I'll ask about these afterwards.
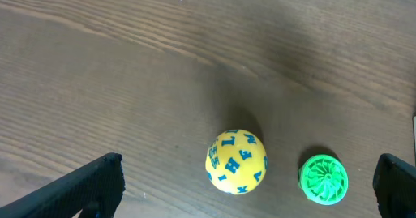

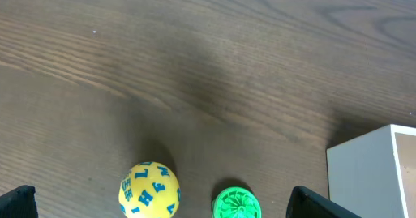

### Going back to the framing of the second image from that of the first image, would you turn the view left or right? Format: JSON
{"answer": "right"}

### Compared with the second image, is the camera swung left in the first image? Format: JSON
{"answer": "yes"}

